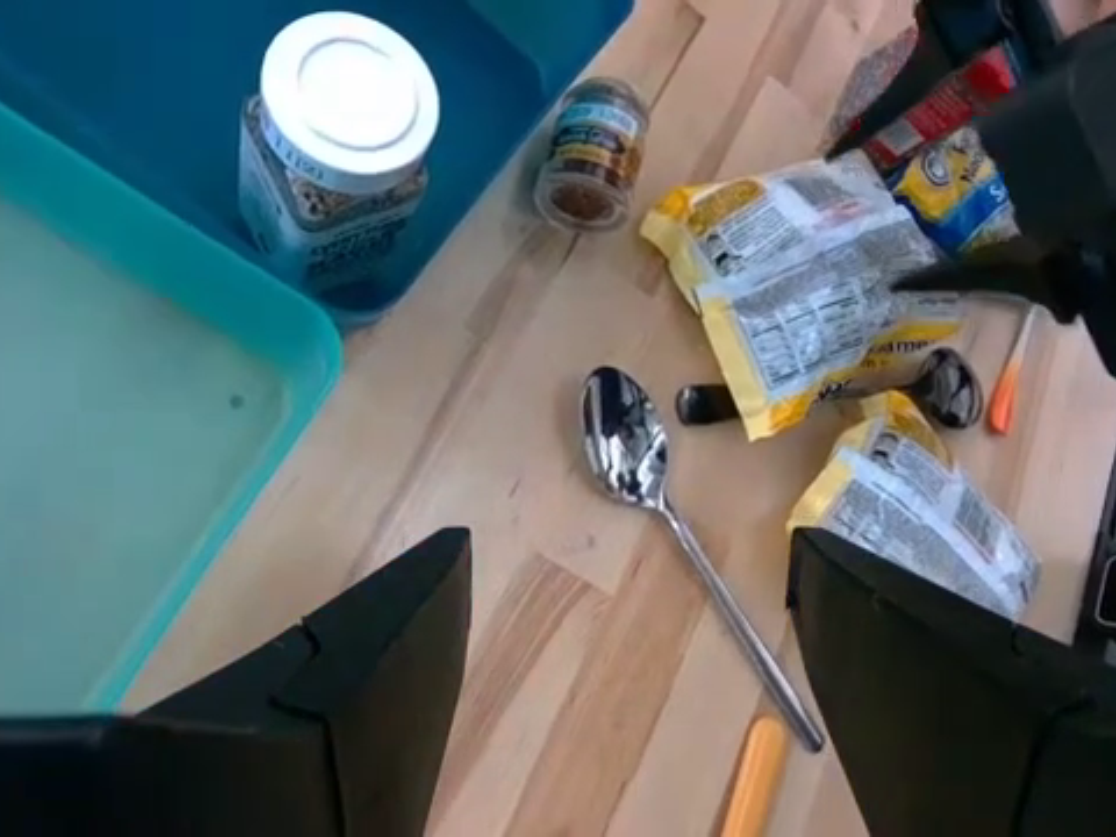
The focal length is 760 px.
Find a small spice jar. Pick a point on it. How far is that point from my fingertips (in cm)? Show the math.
Where the fingertips would meet: at (638, 557), depth ≈ 11.0 cm
Small spice jar: at (342, 108), depth ≈ 19.0 cm
Forward = object depth − fingertip depth = 19.0 − 11.0 = 8.0 cm
Right of the fingertips ≈ -6.7 cm
Down from the fingertips ≈ -10.0 cm
Distance = √(forward² + right² + down²) = √(8.0² + (-6.7)² + (-10.0)²) = 14.5 cm
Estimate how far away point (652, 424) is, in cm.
31.4
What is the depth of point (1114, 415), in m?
0.473
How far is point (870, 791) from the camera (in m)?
0.084
